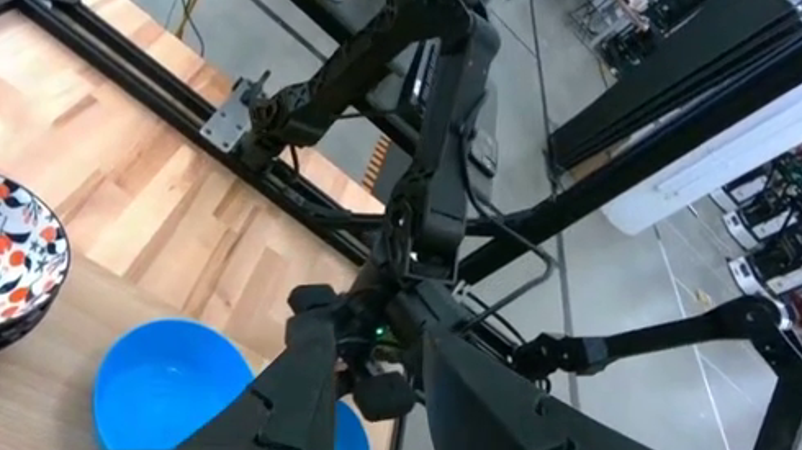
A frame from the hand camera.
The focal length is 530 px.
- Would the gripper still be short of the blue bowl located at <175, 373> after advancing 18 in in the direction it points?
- No.
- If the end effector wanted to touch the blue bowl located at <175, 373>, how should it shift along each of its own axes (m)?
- Left by 0.139 m, down by 0.173 m, forward by 0.263 m.
